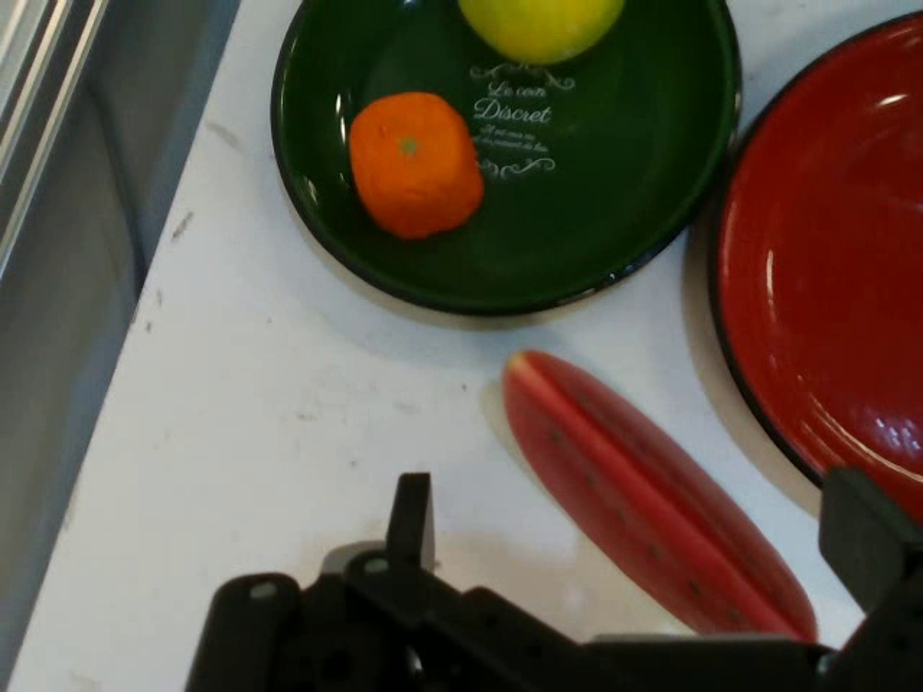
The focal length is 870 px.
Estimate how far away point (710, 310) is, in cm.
38.2
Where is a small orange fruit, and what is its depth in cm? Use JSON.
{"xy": [416, 163], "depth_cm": 39.4}
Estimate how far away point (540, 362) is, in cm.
34.5
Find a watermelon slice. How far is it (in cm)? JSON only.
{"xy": [651, 505], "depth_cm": 32.6}
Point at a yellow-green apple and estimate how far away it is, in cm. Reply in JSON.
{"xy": [540, 22], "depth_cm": 39.3}
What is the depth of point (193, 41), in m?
0.78
